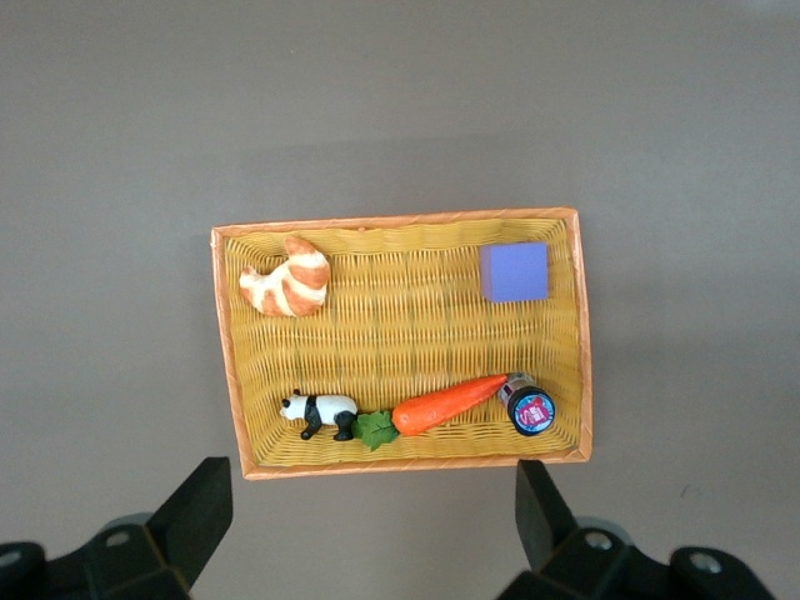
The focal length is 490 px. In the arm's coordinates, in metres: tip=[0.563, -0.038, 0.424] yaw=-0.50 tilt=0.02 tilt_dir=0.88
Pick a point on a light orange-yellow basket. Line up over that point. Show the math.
Light orange-yellow basket: pixel (406, 328)
Going straight down, the gripper lands at: (394, 333)
Gap right in the picture ~ 0.015 m
Gap up in the picture ~ 0.007 m
Picture right, in the arm's axes = (cos(yaw), sin(yaw)) = (cos(-0.50), sin(-0.50)) = (0.878, -0.479)
Picture up, in the arm's axes = (-sin(yaw), cos(yaw)) = (0.479, 0.878)
Move = gap right * picture right + gap up * picture up = 0.015 * (0.878, -0.479) + 0.007 * (0.479, 0.878) = (0.017, -0.001) m
Goal = tip + move = (0.563, -0.038) + (0.017, -0.001) = (0.580, -0.039) m
Length of the move = sqrt(0.017**2 + (-0.001)**2) = 0.017 m
Lined up already (within 0.02 m)? 0.017 < 0.02, so yes
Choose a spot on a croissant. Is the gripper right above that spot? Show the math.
Croissant: pixel (293, 290)
Going straight down, the gripper lands at: (394, 333)
Gap right in the picture ~ -0.110 m
Gap up in the picture ~ 0.056 m
Picture right, in the arm's axes = (cos(yaw), sin(yaw)) = (cos(-0.50), sin(-0.50)) = (0.878, -0.479)
Picture up, in the arm's axes = (-sin(yaw), cos(yaw)) = (0.479, 0.878)
Move = gap right * picture right + gap up * picture up = -0.110 * (0.878, -0.479) + 0.056 * (0.479, 0.878) = (-0.070, 0.102) m
Goal = tip + move = (0.563, -0.038) + (-0.070, 0.102) = (0.493, 0.064) m
Length of the move = sqrt((-0.070)**2 + 0.102**2) = 0.124 m
Lined up (within 0.02 m)? 0.124 >= 0.02, so no
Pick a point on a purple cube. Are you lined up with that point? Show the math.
Purple cube: pixel (513, 268)
Going straight down, the gripper lands at: (394, 333)
Gap right in the picture ~ 0.129 m
Gap up in the picture ~ 0.076 m
Picture right, in the arm's axes = (cos(yaw), sin(yaw)) = (cos(-0.50), sin(-0.50)) = (0.878, -0.479)
Picture up, in the arm's axes = (-sin(yaw), cos(yaw)) = (0.479, 0.878)
Move = gap right * picture right + gap up * picture up = 0.129 * (0.878, -0.479) + 0.076 * (0.479, 0.878) = (0.150, 0.005) m
Goal = tip + move = (0.563, -0.038) + (0.150, 0.005) = (0.713, -0.033) m
Length of the move = sqrt(0.150**2 + 0.005**2) = 0.150 m
Lined up (within 0.02 m)? 0.150 >= 0.02, so no
